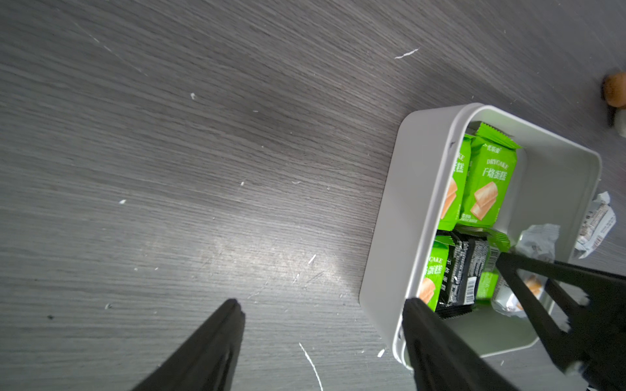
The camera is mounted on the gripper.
### Suppose the green cookie packet seen at <438, 259> gets packed so it sits right over the white packet seen at <538, 239>. In the photo, does the green cookie packet seen at <438, 259> move left or right?
right

### With the camera held level facing north, which way from centre lies the white packet seen at <538, 239>, west or east?
east

